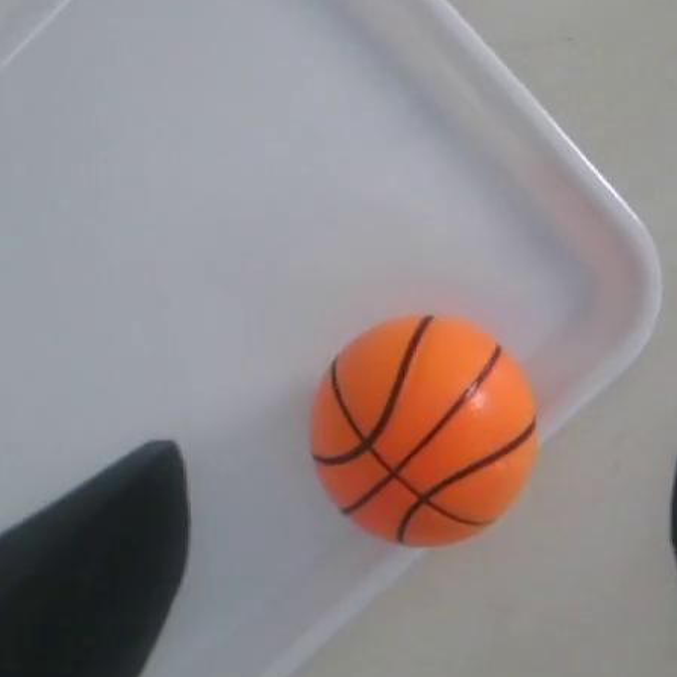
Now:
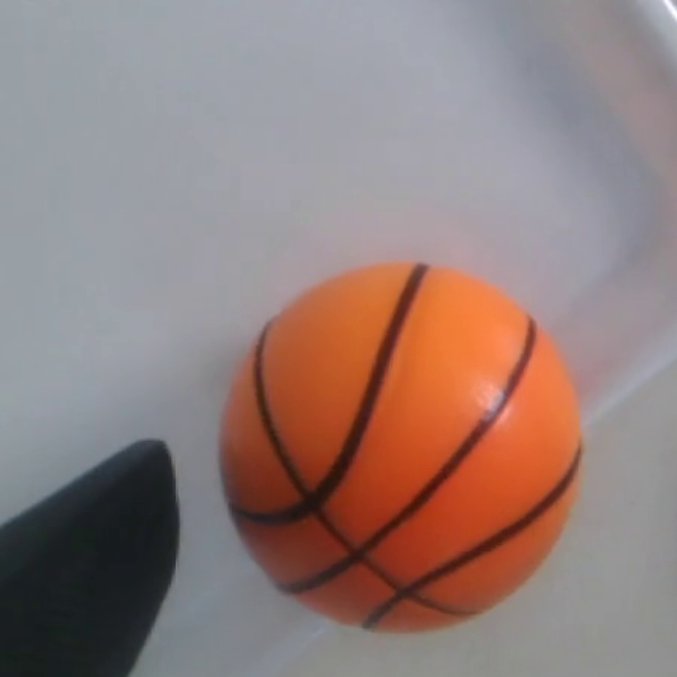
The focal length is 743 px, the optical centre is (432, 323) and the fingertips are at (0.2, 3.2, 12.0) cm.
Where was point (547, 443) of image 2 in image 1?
[510, 409]
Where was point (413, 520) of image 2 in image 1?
[427, 448]
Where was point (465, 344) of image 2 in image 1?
[456, 352]
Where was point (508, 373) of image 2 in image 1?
[482, 368]
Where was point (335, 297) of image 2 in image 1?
[377, 334]
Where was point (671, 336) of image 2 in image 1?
[606, 368]
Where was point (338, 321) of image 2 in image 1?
[380, 345]
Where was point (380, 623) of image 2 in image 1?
[409, 528]
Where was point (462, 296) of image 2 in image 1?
[453, 330]
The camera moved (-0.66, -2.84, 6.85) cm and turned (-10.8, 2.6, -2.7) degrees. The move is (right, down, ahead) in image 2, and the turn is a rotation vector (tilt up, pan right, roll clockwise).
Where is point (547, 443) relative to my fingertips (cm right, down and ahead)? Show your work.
Same point in image 1: (510, 409)
Lens distortion: small
With the camera's turn undone = (510, 409) rotated by (10.8, -2.6, 2.7) degrees = (475, 271)
Disparity in y = 271 - 443 = -172 px
Pixels from centre = 271 - 323 = -52 px
Depth = (focal length · move down - pixels from centre · move ahead) / disparity = (743 · (-2.84) - (-52) · 6.85) / (-172) = (-2110.12 - (-356.2)) / (-172) = -1753.92 / (-172) = 10.2 cm
Right of the camera = (x - centre x) · depth / focal length = (547 - 432) · 10.2 / 743 = 1.6 cm
Down from the camera = (y - centre y) · depth / focal length = (443 - 323) · 10.2 / 743 = 1.6 cm
From the fingertips = (right, down, depth) - fingertips = (1.6, 1.6, 10.2) - (0.2, 3.2, 12.0) = (1.4, -1.6, -1.8) cm
Is that point where the fingertips would close? no
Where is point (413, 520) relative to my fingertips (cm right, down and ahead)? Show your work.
Same point in image 1: (427, 448)
Lens distortion: small
With the camera's turn undone = (427, 448) rotated by (10.8, -2.6, 2.7) degrees = (391, 306)
Disparity in y = 306 - 520 = -214 px
Pixels from centre = 306 - 323 = -17 px
Depth = (focal length · move down - pixels from centre · move ahead) / disparity = (743 · (-2.84) - (-17) · 6.85) / (-214) = (-2110.12 - (-116.45)) / (-214) = -1993.67 / (-214) = 9.3 cm
Right of the camera = (x - centre x) · depth / focal length = (413 - 432) · 9.3 / 743 = -0.2 cm
Down from the camera = (y - centre y) · depth / focal length = (520 - 323) · 9.3 / 743 = 2.5 cm
From the fingertips = (right, down, depth) - fingertips = (-0.2, 2.5, 9.3) - (0.2, 3.2, 12.0) = (-0.4, -0.7, -2.7) cm
Is that point where the fingertips would close? maybe
